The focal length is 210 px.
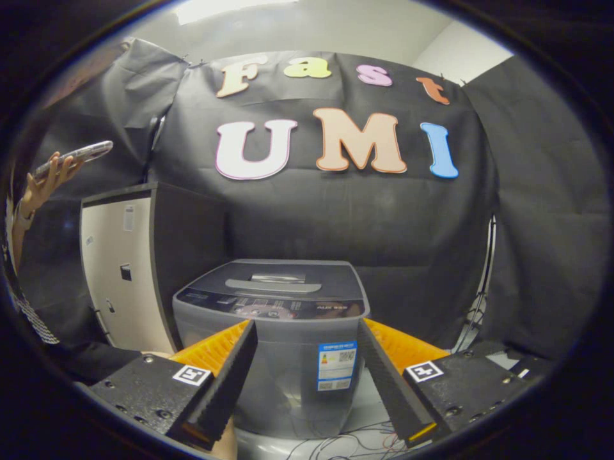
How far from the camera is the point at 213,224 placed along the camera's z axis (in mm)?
556

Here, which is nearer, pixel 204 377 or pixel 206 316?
pixel 204 377

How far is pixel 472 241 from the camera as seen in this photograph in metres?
0.677

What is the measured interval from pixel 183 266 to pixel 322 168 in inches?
20.63

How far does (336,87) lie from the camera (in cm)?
68.0

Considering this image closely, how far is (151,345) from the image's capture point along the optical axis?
297 millimetres

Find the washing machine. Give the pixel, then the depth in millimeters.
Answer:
[274, 338], 279 millimeters

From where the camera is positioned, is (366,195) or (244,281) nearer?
(244,281)

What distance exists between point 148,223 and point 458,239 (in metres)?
0.957

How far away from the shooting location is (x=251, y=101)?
26.55 inches

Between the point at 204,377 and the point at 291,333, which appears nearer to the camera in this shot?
the point at 204,377

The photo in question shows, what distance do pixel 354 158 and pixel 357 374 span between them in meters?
0.703

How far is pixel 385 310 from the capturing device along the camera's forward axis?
666 mm

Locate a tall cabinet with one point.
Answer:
[120, 275]

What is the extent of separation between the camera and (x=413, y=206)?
0.670m

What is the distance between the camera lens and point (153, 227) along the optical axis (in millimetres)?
289

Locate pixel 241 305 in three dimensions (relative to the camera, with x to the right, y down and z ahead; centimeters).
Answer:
(-11.6, 15.0, 33.5)

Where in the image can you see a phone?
[80, 154]

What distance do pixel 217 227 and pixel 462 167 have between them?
988mm

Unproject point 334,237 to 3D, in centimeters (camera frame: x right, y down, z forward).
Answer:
(8.8, 2.6, 65.7)
